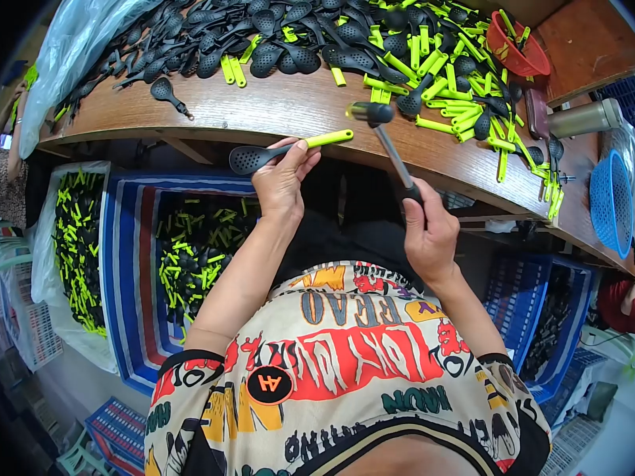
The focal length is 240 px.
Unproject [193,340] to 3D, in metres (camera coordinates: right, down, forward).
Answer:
(-0.179, 0.141, 0.291)

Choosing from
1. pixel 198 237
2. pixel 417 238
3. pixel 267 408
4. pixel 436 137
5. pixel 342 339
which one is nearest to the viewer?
pixel 267 408

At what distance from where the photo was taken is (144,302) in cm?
86.8

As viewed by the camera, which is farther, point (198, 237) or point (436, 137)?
point (198, 237)

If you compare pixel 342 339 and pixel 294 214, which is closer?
pixel 342 339

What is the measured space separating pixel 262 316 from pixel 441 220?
0.721 ft

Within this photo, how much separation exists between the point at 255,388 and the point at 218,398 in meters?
0.036

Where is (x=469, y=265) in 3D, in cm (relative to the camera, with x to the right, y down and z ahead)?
(79.0, 14.3, 108.8)

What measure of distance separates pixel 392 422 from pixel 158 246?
1174 mm

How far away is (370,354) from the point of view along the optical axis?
0.688 ft

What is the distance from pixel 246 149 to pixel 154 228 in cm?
88.8

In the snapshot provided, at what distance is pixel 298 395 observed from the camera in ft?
0.540

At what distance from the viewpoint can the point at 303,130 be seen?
0.337 meters

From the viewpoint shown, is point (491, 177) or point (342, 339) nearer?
point (342, 339)

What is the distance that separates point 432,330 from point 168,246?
3.541ft

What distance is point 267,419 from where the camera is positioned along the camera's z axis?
0.477 ft

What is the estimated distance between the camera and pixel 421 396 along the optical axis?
0.523 feet

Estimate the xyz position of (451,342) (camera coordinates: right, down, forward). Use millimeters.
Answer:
(145, 115, 219)

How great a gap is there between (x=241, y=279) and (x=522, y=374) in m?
1.674

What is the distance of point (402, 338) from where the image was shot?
0.223 metres

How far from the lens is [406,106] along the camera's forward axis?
0.333 m

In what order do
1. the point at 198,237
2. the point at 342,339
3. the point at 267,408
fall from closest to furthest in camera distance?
the point at 267,408
the point at 342,339
the point at 198,237

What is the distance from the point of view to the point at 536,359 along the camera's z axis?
0.909 metres
